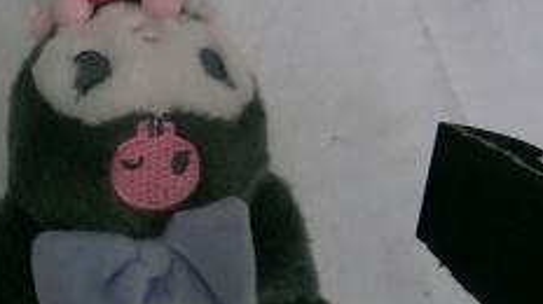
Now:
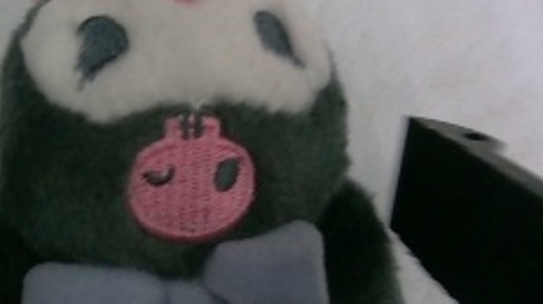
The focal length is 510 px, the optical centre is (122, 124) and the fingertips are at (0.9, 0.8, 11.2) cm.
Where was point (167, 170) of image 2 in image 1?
[138, 158]
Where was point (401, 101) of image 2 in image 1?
[318, 119]
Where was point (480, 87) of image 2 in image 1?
[377, 109]
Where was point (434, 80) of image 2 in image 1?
[342, 103]
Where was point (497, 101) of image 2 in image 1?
[390, 119]
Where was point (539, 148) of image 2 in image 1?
[422, 155]
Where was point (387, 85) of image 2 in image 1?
[307, 106]
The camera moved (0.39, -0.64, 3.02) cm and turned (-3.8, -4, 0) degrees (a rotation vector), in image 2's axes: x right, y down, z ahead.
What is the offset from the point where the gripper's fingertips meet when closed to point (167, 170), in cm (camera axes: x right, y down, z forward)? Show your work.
Same point in image 1: (138, 158)
Lens distortion: small
Corrected for the turn = (138, 158) rotated by (3.8, 4, 0) degrees = (174, 124)
Parallax in y = 124 − 170 = -46 px
Pixels from centre = 124 − 124 = 0 px
Depth = (focal length × move down − pixels from centre × move ahead) ÷ parallax = (510 × (-0.64) − 0 × 3.02) ÷ (-46) = (-326.4 − 0) ÷ (-46) = -326.4 ÷ (-46) = 7.1 cm
Right of the camera = (x − centre x) × depth ÷ focal length = (167 − 122) × 7.1 ÷ 510 = 0.6 cm
Down from the camera = (y − centre y) × depth ÷ focal length = (170 − 124) × 7.1 ÷ 510 = 0.6 cm
Offset = (right, down, depth) − fingertips = (0.6, 0.6, 7.1) − (0.9, 0.8, 11.2) = (-0.3, -0.2, -4.1) cm
If I closed now, would that point be between the fingertips? maybe
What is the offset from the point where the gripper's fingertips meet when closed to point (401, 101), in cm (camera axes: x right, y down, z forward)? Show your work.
Same point in image 1: (318, 119)
Lens distortion: small
Corrected for the turn = (318, 119) rotated by (3.8, 4, 0) degrees = (361, 84)
Parallax in x = 361 − 401 = -40 px
Pixels from centre = 361 − 122 = 239 px
Depth = (focal length × move right − pixels from centre × move ahead) ÷ parallax = (510 × 0.39 − 239 × 3.02) ÷ (-40) = (198.9 − 721.78) ÷ (-40) = -522.88 ÷ (-40) = 13.1 cm
Right of the camera = (x − centre x) × depth ÷ focal length = (401 − 122) × 13.1 ÷ 510 = 7.2 cm
Down from the camera = (y − centre y) × depth ÷ focal length = (101 − 124) × 13.1 ÷ 510 = -0.6 cm
Offset = (right, down, depth) − fingertips = (7.2, -0.6, 13.1) − (0.9, 0.8, 11.2) = (6.3, -1.4, 1.9) cm
If I closed now, would that point be between the fingertips? no
